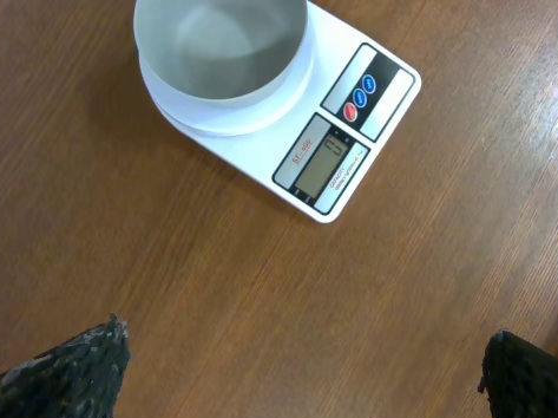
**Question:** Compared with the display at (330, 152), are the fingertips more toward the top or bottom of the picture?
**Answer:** bottom

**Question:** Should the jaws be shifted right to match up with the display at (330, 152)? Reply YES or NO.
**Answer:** YES

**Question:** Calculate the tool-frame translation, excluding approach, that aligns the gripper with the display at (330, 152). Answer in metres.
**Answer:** right 0.016 meters and down 0.023 meters

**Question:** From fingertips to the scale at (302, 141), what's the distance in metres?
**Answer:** 0.238 meters

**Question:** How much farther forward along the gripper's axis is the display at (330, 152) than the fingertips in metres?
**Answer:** 0.235 meters

